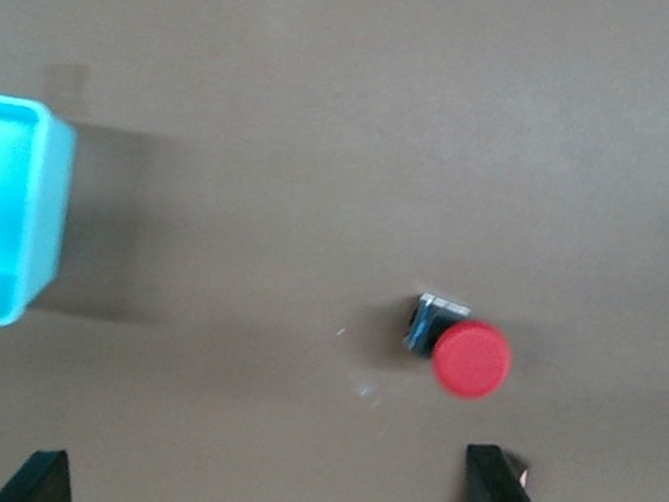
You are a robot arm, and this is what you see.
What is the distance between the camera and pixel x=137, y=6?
It's about 14.5 in away.

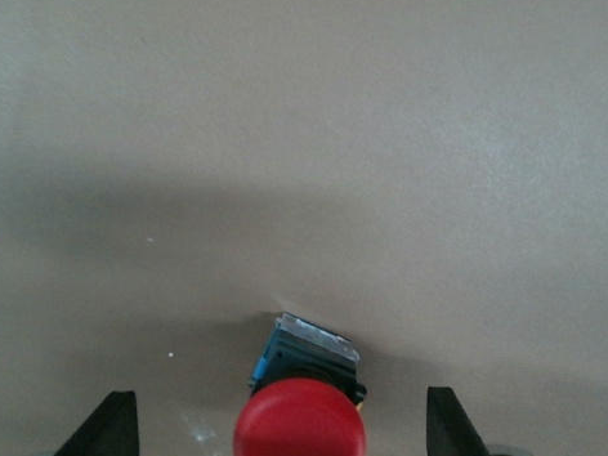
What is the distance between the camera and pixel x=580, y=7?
It's about 7.9 in away.

